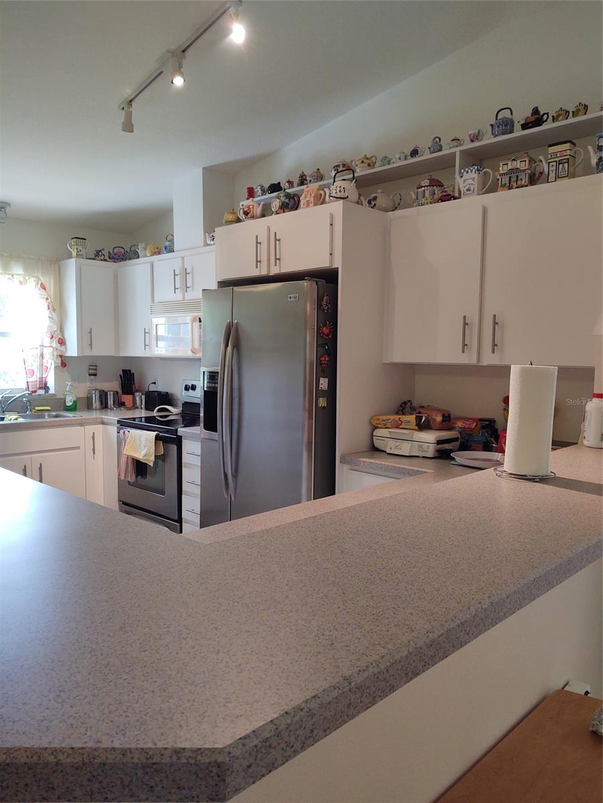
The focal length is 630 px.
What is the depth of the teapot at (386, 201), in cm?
336.8
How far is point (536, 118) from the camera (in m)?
2.79
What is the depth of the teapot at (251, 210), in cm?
359.5
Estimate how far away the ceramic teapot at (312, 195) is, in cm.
327.1
